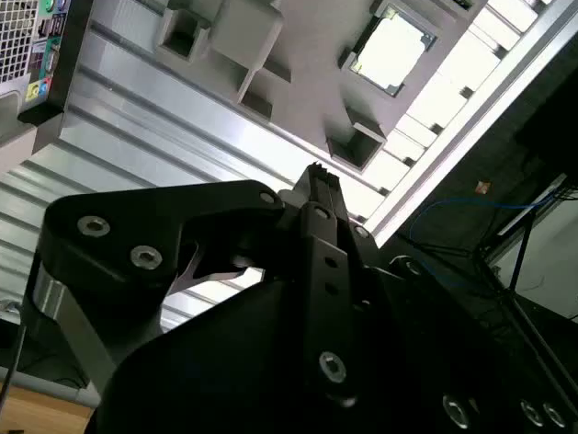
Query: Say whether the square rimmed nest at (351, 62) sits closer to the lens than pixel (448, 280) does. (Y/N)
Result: Y.
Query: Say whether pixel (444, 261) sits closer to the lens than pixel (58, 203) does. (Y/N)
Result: N.
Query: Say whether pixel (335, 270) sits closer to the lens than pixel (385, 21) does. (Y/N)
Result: Y.
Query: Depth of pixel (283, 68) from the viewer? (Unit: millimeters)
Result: 302 millimeters.
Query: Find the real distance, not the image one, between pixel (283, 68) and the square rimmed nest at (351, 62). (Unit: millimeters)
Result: 56 millimeters.
